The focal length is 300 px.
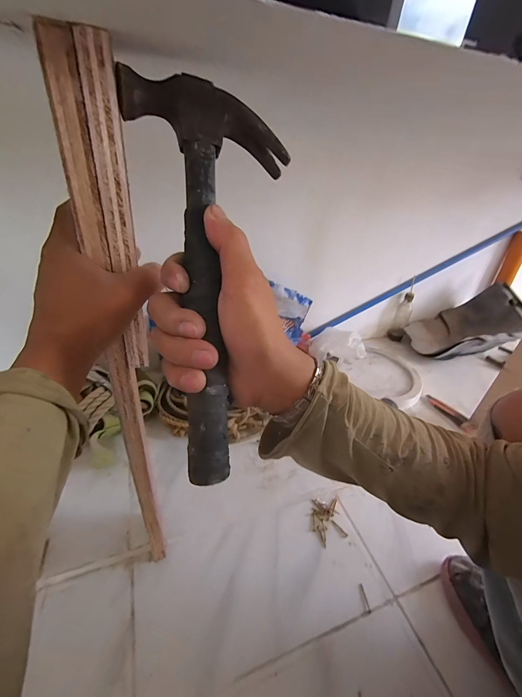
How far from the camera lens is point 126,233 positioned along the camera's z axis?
0.755 ft

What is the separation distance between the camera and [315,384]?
0.222 metres

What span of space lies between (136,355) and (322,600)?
1.675 feet

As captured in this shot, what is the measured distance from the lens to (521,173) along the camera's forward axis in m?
0.970

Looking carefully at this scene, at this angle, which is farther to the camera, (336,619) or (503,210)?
(503,210)

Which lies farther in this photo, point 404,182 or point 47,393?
point 404,182

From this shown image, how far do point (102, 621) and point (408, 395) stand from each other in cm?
82.7

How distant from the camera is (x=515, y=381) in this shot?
2.217 ft

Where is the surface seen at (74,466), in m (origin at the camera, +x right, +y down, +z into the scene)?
(-0.379, 0.240, 0.606)

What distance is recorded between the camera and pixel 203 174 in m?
0.214

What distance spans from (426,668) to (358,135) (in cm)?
118.6

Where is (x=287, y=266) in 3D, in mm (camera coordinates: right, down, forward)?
(129, -395, 1434)

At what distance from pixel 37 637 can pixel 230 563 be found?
11.33 inches

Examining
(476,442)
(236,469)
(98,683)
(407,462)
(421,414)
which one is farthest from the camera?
(421,414)

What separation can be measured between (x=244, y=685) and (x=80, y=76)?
71.5cm

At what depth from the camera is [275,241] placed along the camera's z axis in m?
1.333

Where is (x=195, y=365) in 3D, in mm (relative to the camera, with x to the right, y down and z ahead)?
(-43, 11, 194)

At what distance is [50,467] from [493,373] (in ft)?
4.068

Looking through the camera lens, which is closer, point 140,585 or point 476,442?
point 476,442

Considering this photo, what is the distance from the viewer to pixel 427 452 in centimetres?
25.8

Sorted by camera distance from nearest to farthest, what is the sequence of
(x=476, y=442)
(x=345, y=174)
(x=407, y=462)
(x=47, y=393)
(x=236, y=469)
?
(x=47, y=393), (x=407, y=462), (x=476, y=442), (x=236, y=469), (x=345, y=174)

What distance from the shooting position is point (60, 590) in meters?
0.484

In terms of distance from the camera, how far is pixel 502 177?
987mm
